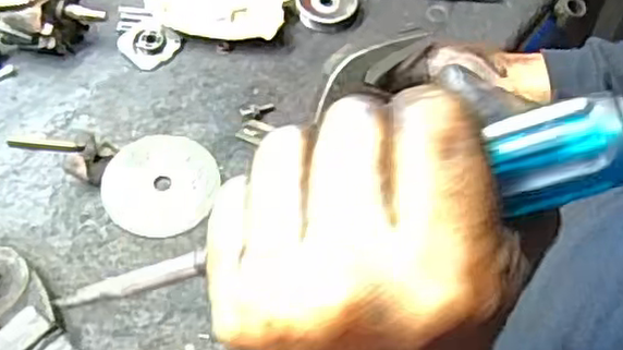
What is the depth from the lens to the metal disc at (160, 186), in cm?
65.6
